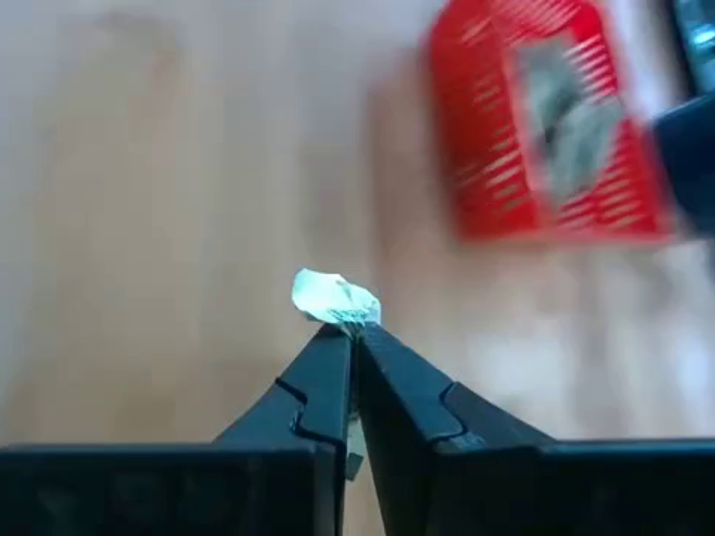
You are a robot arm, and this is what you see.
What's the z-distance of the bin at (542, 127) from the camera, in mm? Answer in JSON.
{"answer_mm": 252}
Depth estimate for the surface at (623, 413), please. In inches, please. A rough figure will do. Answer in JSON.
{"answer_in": 12}
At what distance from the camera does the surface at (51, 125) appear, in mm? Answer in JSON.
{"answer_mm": 151}
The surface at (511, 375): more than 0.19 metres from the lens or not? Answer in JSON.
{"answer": true}
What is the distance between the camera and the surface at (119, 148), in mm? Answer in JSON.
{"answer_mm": 162}
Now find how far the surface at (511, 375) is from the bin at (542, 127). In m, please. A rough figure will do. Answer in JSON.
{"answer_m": 0.13}
